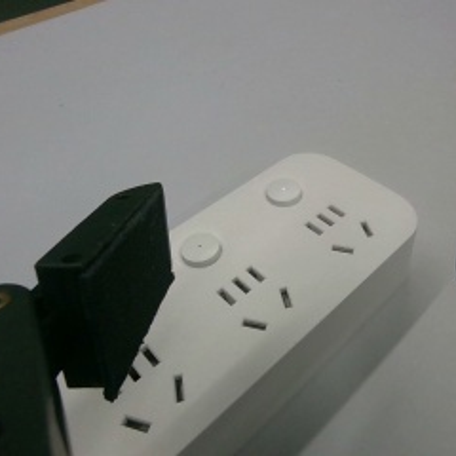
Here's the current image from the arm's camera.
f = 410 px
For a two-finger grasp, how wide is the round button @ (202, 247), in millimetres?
15mm
